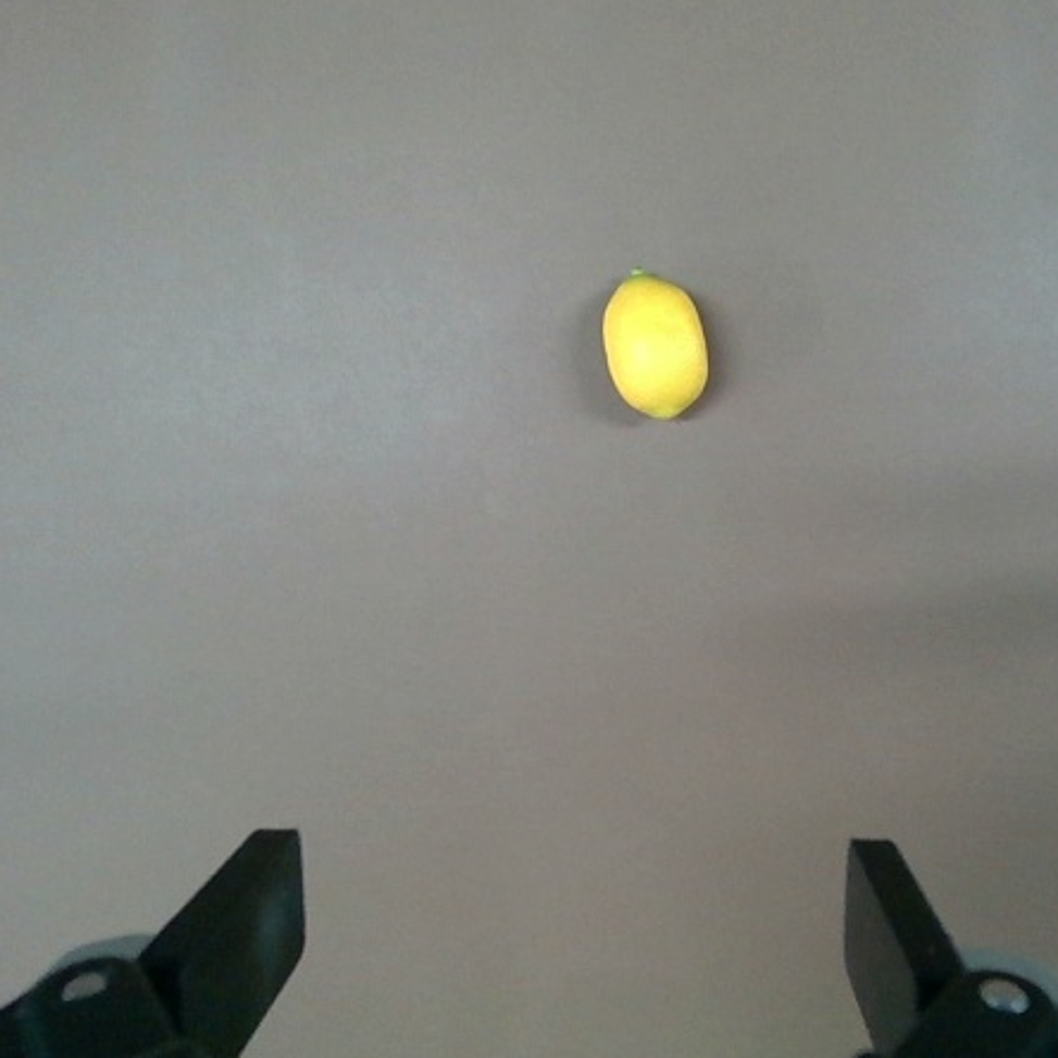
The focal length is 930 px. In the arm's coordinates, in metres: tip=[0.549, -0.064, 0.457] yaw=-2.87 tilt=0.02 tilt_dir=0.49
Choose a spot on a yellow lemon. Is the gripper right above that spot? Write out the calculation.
Yellow lemon: at (656, 349)
Going straight down, the gripper lands at: (634, 563)
Offset right in the picture ≈ 0.016 m
Offset up in the picture ≈ 0.137 m
Picture right, in the arm's axes = (cos(yaw), sin(yaw)) = (cos(-2.87), sin(-2.87)) = (-0.963, -0.268)
Picture up, in the arm's axes = (-sin(yaw), cos(yaw)) = (0.268, -0.963)
Move = offset right × picture right + offset up × picture up = 0.016 × (-0.963, -0.268) + 0.137 × (0.268, -0.963) = (0.021, -0.136) m
Target = tip + move = (0.549, -0.064) + (0.021, -0.136) = (0.570, -0.200) m
Distance to move = √(0.021² + (-0.136)²) = 0.138 m
Lined up (within 0.02 m)? 0.138 ≥ 0.02, so no
